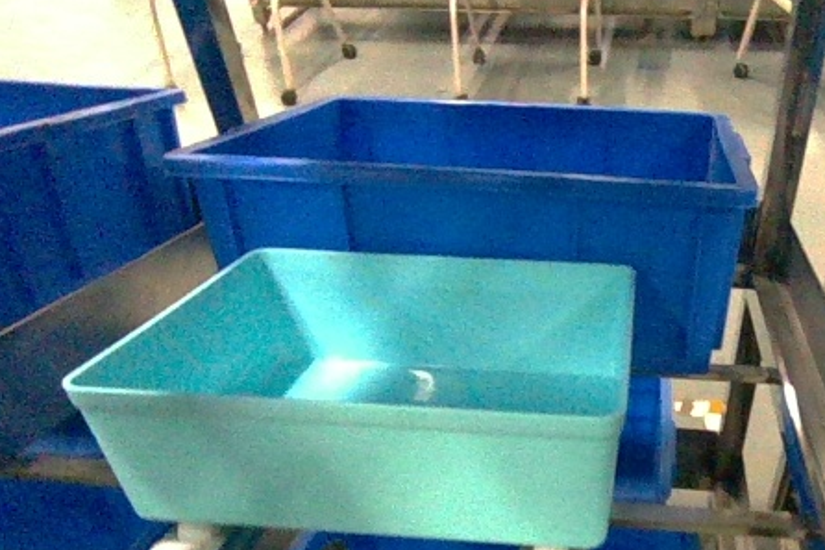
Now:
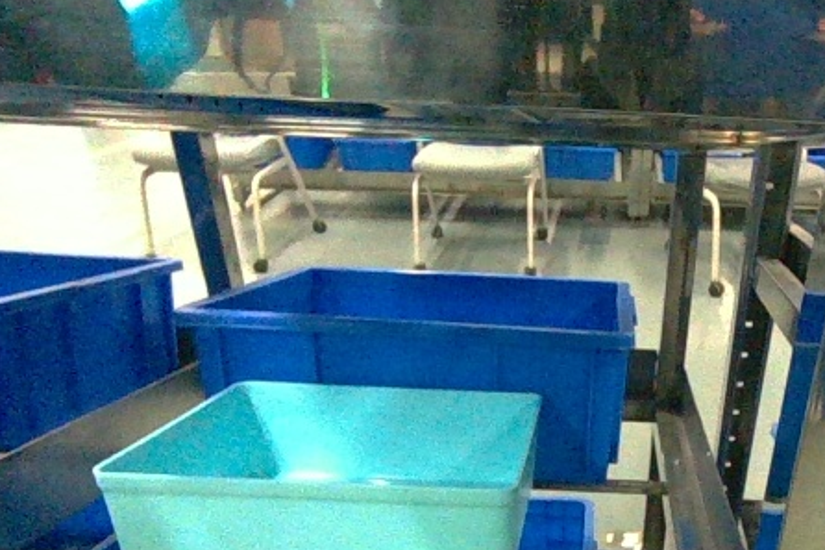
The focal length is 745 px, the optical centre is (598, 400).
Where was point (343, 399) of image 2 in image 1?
[382, 270]
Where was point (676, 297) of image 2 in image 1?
[782, 135]
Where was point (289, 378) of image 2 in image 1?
[315, 244]
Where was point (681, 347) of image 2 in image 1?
[789, 199]
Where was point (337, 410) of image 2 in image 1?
[376, 284]
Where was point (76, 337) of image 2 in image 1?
[62, 190]
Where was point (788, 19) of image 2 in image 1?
out of view
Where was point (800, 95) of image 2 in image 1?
out of view
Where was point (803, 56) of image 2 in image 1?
out of view
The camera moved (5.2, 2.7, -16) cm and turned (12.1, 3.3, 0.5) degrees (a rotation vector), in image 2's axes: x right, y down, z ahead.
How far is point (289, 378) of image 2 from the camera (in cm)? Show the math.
Match in image 1: (315, 244)
Lens distortion: small
Corrected for the turn = (315, 244) rotated by (-12.1, -3.3, -0.5) degrees = (271, 404)
Disparity in y = 404 - 378 = 26 px
Pixels from centre = 404 - 400 = 4 px
Depth = (focal length * move down - pixels from centre * move ahead) / disparity = (745 * 2.7 - 4 * (-16)) / 26 = (2011.5 - (-64)) / 26 = 2075.5 / 26 = 79.8 cm
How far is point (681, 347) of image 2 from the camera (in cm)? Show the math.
Match in image 1: (789, 199)
Lens distortion: small
Corrected for the turn = (789, 199) rotated by (-12.1, -3.3, -0.5) degrees = (737, 361)
Disparity in x = 737 - 681 = 56 px
Pixels from centre = 737 - 598 = 139 px
Depth = (focal length * move right - pixels from centre * move ahead) / disparity = (745 * 5.2 - 139 * (-16)) / 56 = (3874 - (-2224)) / 56 = 6098 / 56 = 108.9 cm
